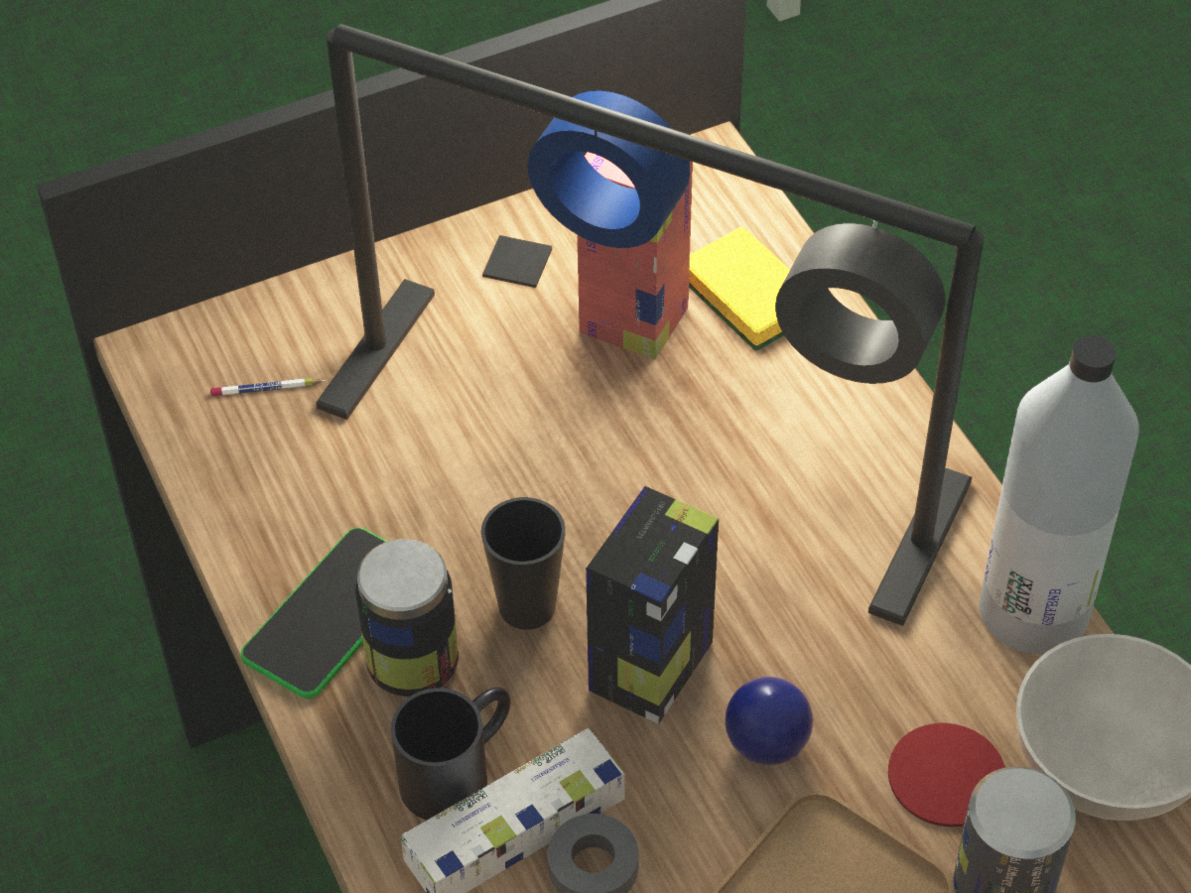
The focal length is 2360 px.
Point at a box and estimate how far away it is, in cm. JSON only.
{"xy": [651, 603], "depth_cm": 170.4}
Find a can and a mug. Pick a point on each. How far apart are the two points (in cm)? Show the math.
Can: at (1014, 833), depth ≈ 163.5 cm
Mug: at (442, 738), depth ≈ 179.9 cm
Offset across the image ≈ 41.0 cm
Depth offset = 179.9 - 163.5 = 16.4 cm
Straight-line distance = √(offset across the image² + depth offset²) = √(41.0² + 16.4²) = 44.2 cm
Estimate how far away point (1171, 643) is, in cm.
267.7
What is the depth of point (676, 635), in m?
1.767
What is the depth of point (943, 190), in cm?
313.8
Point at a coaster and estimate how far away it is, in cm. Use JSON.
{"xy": [940, 771], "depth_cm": 179.0}
